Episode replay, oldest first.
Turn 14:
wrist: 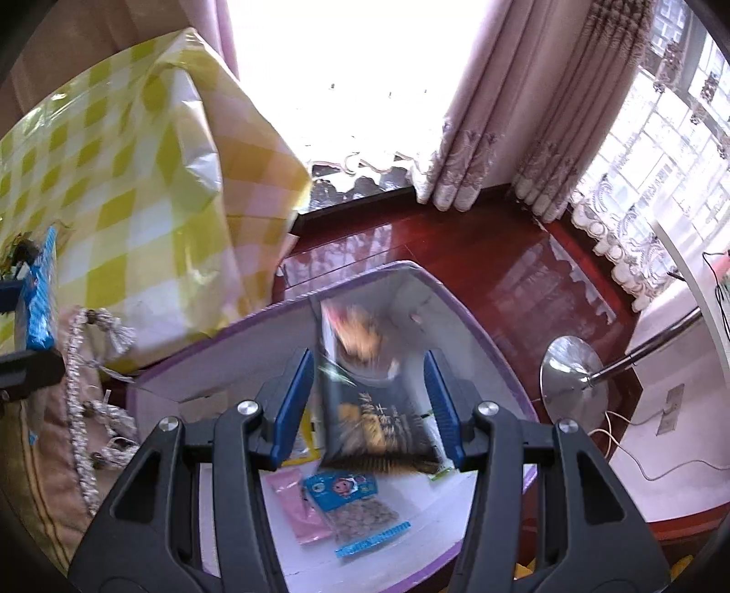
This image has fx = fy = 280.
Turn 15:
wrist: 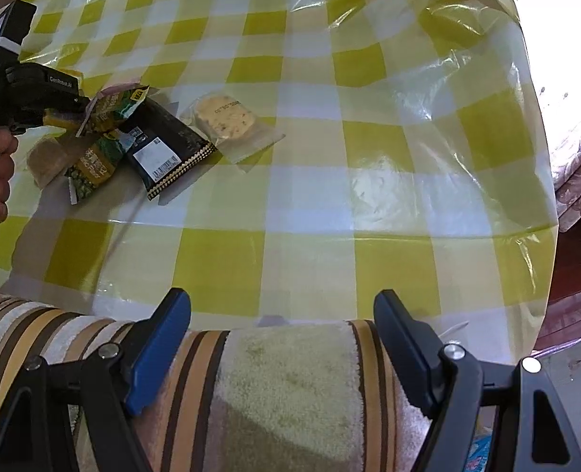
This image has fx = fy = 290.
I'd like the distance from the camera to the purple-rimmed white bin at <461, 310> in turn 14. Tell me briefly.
That's 25.2 cm.
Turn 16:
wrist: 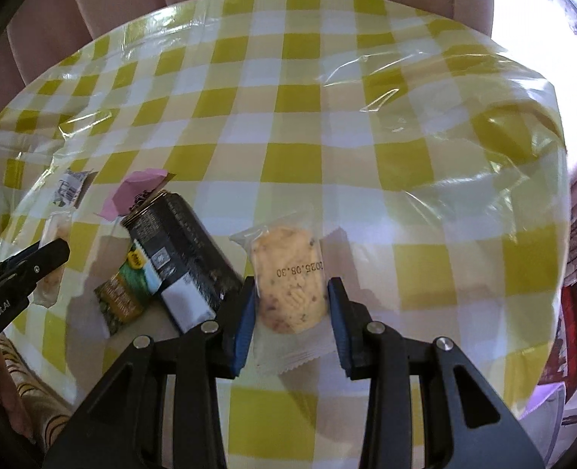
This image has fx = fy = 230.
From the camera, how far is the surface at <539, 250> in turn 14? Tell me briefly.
I'd estimate 129.5 cm.
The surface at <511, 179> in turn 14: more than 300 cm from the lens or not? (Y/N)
N.
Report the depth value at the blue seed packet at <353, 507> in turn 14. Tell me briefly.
21.5 cm.
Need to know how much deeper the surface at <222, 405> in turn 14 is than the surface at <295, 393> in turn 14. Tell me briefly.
Around 16.5 cm, I think.
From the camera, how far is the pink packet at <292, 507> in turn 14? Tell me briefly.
21.2 cm from the camera.
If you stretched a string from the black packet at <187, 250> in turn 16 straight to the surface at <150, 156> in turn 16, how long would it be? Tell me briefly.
Around 15.8 cm, point to point.
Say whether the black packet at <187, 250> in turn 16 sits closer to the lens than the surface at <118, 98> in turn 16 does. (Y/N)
Y.
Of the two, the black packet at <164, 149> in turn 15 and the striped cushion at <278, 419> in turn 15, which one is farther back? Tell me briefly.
The black packet is further away.
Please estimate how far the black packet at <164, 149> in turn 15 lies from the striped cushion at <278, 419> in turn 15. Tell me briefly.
Just about 19.6 cm.
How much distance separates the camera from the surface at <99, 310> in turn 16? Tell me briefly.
Its depth is about 13.1 cm.
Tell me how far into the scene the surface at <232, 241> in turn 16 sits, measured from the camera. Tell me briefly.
Somewhere near 17.8 cm.
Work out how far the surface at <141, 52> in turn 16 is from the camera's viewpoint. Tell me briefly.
Somewhere near 27.9 cm.
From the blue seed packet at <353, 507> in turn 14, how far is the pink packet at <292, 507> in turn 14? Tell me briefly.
I'd say 6.3 cm.
